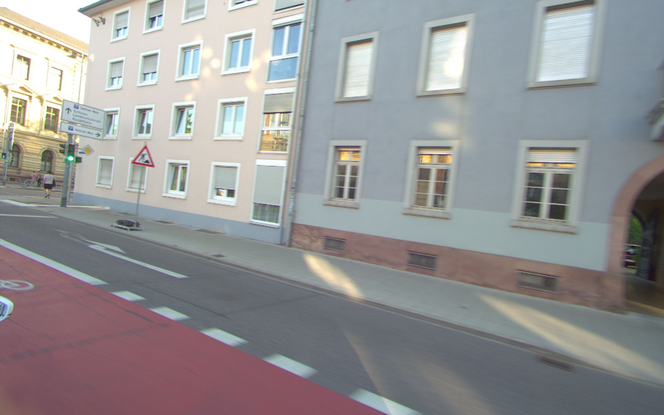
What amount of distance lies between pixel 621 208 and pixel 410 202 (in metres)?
4.86

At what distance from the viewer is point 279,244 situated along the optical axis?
1260 centimetres

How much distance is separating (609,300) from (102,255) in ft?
37.3

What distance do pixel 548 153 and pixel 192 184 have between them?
1357 centimetres

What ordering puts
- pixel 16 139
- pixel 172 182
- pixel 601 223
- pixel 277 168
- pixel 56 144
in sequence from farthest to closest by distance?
pixel 56 144, pixel 16 139, pixel 172 182, pixel 277 168, pixel 601 223

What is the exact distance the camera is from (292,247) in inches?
486

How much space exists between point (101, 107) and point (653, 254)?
96.8 feet

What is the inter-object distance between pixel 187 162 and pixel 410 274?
446 inches

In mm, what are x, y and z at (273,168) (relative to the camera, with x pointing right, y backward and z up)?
(-2297, -13056, 1771)

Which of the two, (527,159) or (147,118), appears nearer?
(527,159)

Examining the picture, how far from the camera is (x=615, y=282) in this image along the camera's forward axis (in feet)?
24.7

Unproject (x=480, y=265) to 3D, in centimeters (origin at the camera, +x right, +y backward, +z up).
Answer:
(389, -902, -124)

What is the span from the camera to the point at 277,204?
507 inches

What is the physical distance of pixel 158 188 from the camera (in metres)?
16.6

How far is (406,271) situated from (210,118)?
35.0 ft

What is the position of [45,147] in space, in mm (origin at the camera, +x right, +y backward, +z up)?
(-33633, -39875, 7756)

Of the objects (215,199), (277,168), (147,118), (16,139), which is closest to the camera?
(277,168)

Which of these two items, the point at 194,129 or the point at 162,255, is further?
the point at 194,129

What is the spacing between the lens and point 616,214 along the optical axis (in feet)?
25.0

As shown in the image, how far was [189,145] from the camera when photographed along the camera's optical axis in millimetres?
15566

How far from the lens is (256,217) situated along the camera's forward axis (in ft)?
45.4

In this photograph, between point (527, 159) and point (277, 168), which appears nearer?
point (527, 159)

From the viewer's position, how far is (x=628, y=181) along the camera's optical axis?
7538 mm
